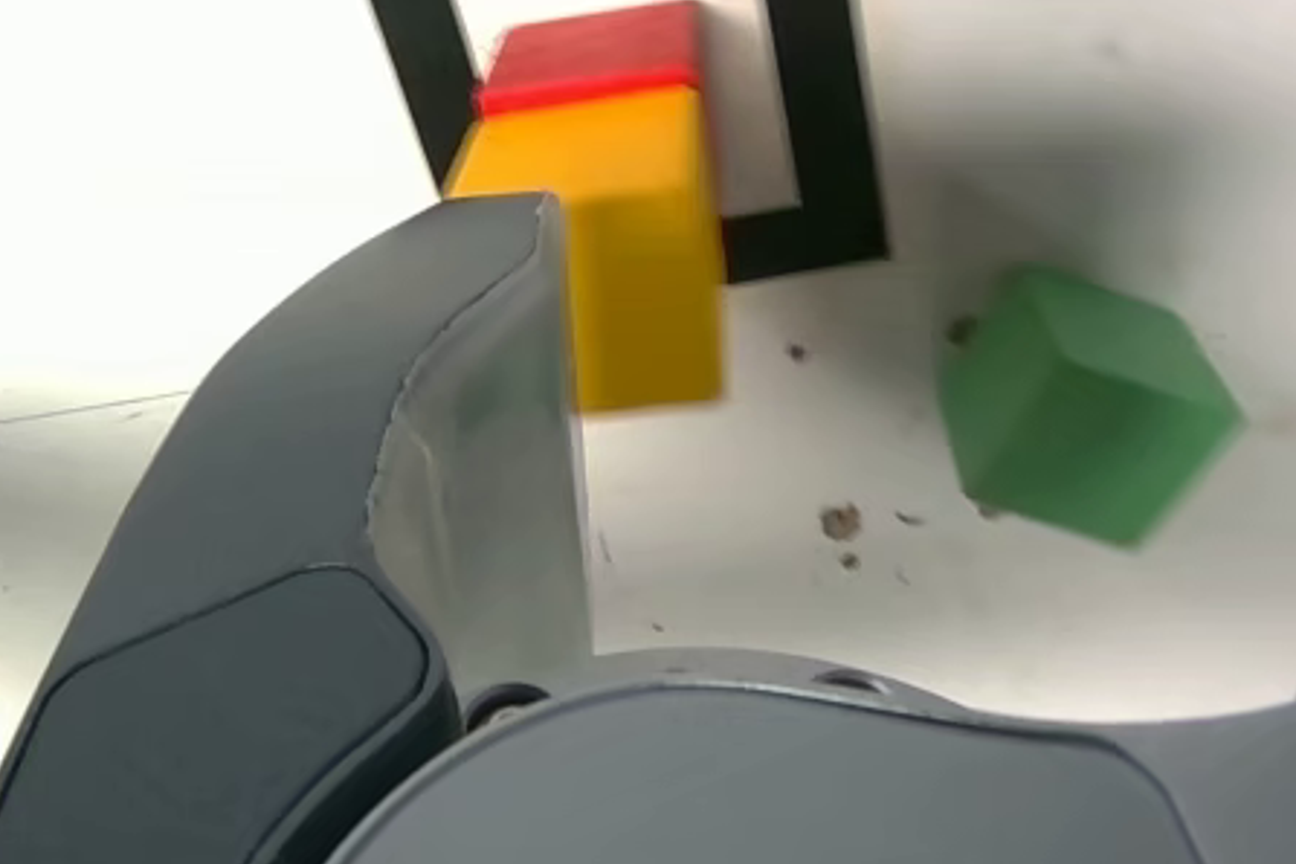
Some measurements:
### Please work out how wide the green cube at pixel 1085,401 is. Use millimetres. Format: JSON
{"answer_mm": 61}

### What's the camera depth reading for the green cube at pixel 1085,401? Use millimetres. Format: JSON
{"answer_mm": 223}

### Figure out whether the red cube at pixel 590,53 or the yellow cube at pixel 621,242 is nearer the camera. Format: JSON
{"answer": "yellow cube"}

